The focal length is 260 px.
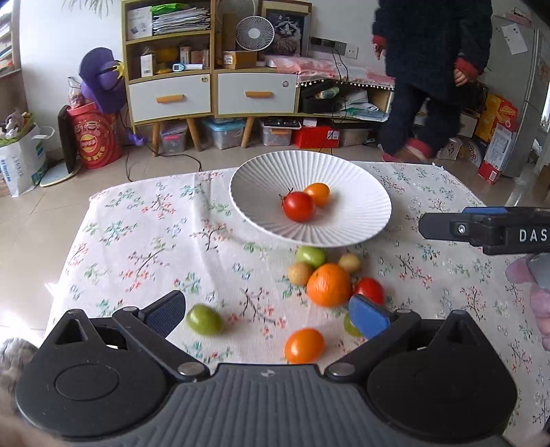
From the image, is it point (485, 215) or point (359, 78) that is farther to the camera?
point (359, 78)

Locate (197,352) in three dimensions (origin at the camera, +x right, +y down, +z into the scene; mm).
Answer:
(-58, 98, 194)

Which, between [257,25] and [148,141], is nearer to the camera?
[257,25]

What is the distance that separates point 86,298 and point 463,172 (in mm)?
1951

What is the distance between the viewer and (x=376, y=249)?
29.1 cm

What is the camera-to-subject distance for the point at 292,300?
0.790 ft

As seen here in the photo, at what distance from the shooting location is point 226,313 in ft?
0.742

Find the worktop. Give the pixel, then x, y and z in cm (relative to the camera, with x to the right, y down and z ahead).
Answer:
[138,248], at (-15.2, 1.5, 27.5)

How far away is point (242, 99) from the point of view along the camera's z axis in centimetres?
99.1

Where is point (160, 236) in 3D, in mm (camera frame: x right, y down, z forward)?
(-128, 2, 291)

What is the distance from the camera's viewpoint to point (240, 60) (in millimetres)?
871

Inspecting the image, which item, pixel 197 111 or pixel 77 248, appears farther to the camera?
pixel 197 111

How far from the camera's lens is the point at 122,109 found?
1011 millimetres

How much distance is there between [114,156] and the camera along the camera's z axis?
105.2 centimetres

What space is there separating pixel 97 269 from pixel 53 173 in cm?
122.4

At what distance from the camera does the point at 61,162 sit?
1037mm

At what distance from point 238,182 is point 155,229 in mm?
120

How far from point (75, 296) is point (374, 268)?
1.099ft

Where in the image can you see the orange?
[328, 284]
